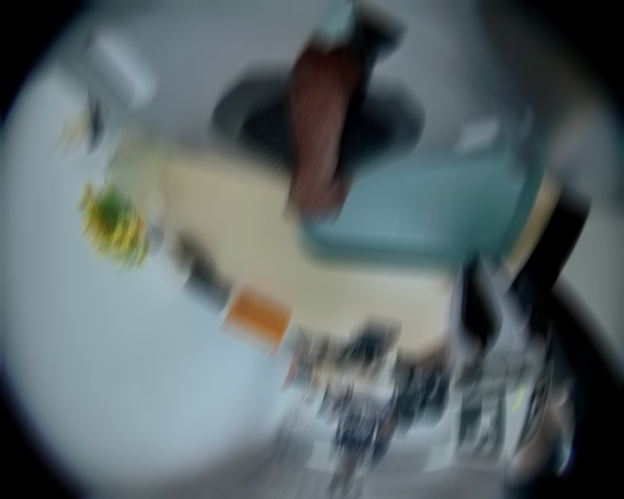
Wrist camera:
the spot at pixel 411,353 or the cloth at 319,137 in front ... the cloth at 319,137
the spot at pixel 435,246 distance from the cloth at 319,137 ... 16 cm
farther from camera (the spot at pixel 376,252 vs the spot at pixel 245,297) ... the spot at pixel 245,297
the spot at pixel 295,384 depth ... 245 cm
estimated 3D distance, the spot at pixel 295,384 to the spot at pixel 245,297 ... 337 cm
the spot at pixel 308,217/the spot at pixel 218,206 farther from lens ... the spot at pixel 218,206
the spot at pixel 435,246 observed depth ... 13 cm
